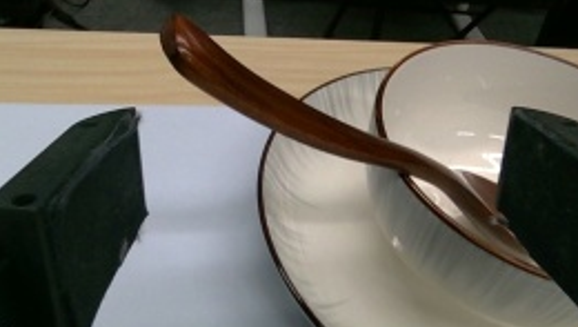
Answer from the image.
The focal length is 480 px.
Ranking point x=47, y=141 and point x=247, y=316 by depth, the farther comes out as point x=47, y=141.
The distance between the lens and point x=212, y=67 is 3.6 inches.
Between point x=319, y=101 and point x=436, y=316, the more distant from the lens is point x=319, y=101.
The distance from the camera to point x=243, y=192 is 8.8 inches.
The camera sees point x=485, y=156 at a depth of 8.1 inches.
